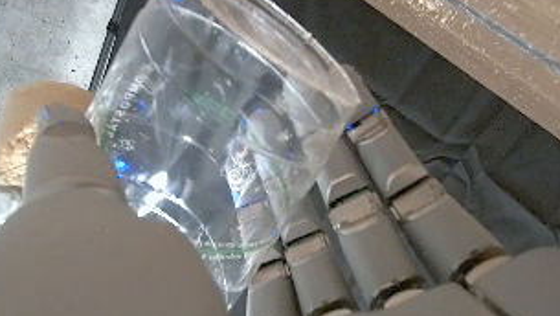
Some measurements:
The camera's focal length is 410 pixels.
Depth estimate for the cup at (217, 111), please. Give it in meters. 0.100 m
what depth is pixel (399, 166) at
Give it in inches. 4.6 in
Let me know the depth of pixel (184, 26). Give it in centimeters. 9.7 cm
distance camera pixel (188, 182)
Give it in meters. 0.104 m
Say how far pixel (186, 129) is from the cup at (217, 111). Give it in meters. 0.009 m
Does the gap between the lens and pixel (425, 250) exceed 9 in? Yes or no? no
